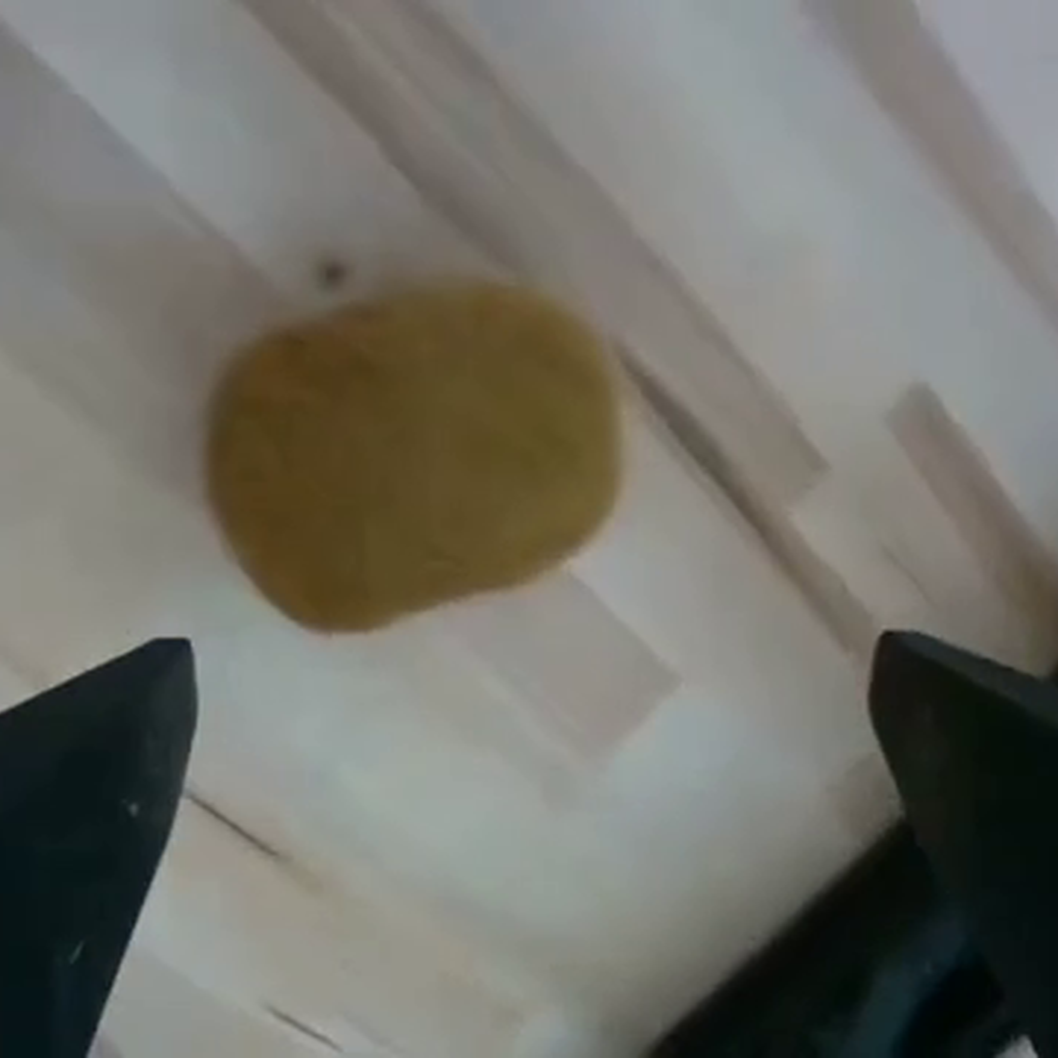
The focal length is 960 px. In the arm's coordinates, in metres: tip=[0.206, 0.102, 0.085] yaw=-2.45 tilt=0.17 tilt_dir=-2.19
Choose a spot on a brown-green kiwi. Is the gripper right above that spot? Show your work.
Brown-green kiwi: at (409, 451)
Spot straight below the gripper: (487, 551)
Error right in the image ≈ -0.012 m
Error up in the image ≈ 0.017 m
Image right, in the arm's axes = (cos(yaw), sin(yaw)) = (cos(-2.45), sin(-2.45)) = (-0.770, -0.638)
Image up, in the arm's axes = (-sin(yaw), cos(yaw)) = (0.638, -0.770)
Move = error right × image right + error up × image up = -0.012 × (-0.770, -0.638) + 0.017 × (0.638, -0.770) = (0.020, -0.005) m
New position = tip + move = (0.206, 0.102) + (0.020, -0.005) = (0.226, 0.097) m
Length of the move = √(0.020² + (-0.005)²) = 0.021 m
Lined up (within 0.02 m)? 0.021 ≥ 0.02, so no
